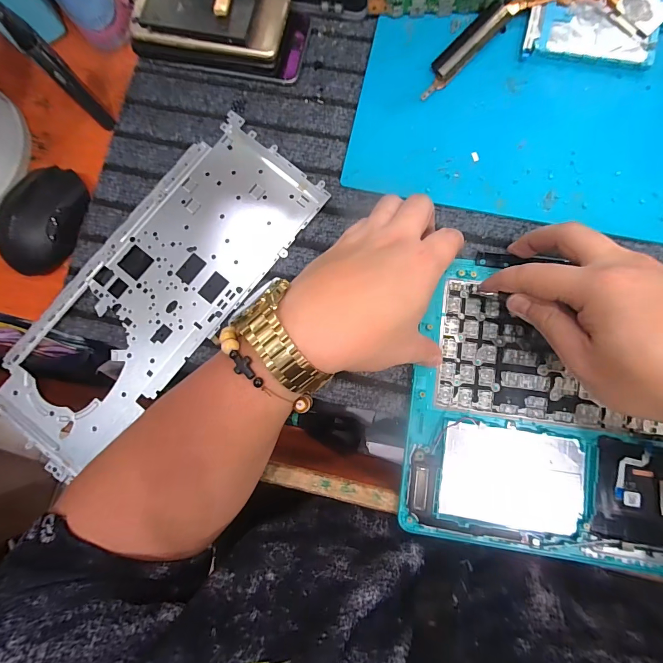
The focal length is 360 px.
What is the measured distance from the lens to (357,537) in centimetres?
30.8

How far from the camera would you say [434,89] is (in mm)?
322

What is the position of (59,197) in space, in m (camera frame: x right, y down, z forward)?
(-0.246, -0.121, 0.320)

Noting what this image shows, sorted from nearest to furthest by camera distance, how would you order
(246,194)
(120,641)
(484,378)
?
(120,641), (484,378), (246,194)

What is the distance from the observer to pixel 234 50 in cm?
31.8

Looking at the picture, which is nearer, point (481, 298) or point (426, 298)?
point (426, 298)

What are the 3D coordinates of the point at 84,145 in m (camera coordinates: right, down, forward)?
(-0.249, -0.188, 0.356)

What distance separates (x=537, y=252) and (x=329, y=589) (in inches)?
11.14

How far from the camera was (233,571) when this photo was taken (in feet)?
0.776

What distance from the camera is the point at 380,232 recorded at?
24.5 centimetres

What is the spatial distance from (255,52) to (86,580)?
16.43 inches

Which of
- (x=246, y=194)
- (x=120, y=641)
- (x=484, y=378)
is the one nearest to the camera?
(x=120, y=641)

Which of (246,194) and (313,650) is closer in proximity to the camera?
(313,650)

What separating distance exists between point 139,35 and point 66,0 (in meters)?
0.059

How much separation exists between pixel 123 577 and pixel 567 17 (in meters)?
0.553

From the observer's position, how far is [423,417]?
0.293 meters

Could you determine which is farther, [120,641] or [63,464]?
[63,464]

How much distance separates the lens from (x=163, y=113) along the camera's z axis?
34.3cm

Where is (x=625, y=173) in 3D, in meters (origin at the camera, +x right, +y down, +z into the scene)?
(0.253, -0.136, 0.306)

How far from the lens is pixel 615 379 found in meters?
0.202

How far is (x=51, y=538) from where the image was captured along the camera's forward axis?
23.6 centimetres

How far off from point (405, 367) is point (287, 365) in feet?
0.448

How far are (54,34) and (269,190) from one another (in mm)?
280
